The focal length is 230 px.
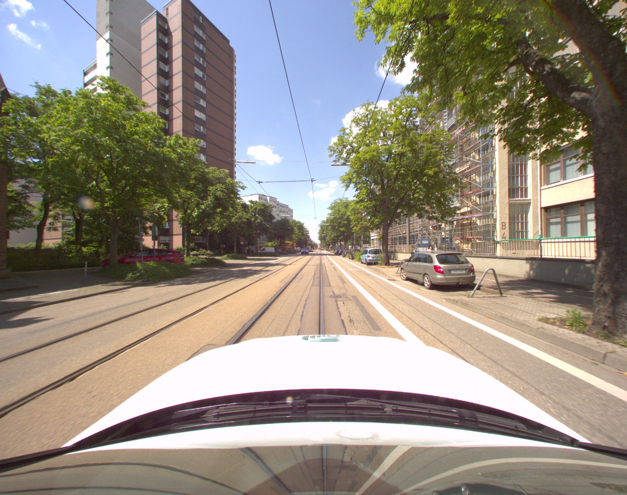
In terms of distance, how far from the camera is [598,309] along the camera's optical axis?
3.92 meters

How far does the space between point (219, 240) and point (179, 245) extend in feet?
25.2

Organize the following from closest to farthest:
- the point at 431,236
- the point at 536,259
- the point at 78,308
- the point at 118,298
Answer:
the point at 78,308 < the point at 118,298 < the point at 536,259 < the point at 431,236

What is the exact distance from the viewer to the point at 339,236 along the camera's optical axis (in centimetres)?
5775

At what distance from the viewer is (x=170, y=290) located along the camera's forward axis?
9021mm

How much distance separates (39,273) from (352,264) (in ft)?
72.9

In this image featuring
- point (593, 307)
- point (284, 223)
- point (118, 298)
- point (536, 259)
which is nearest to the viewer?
point (593, 307)

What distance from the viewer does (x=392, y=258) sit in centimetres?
2891

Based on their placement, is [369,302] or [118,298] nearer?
[369,302]

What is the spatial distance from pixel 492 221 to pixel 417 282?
1333 cm

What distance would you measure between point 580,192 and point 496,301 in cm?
1704

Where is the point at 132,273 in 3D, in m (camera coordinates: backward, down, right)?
(-12.13, 1.40, -9.58)

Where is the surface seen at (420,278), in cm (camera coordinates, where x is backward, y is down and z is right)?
(-1014, 139, 441)

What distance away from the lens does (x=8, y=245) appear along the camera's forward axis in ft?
37.0

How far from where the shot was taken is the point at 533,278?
9884mm

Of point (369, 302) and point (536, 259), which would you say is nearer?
point (369, 302)

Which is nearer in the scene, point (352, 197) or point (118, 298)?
point (118, 298)

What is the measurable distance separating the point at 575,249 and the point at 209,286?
23.7 meters

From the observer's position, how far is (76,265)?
653 inches

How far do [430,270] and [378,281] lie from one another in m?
2.60

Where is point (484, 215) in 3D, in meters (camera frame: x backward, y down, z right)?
(-21.08, -2.67, 14.99)

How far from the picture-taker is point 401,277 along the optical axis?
12028 mm

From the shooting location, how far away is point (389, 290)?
871cm
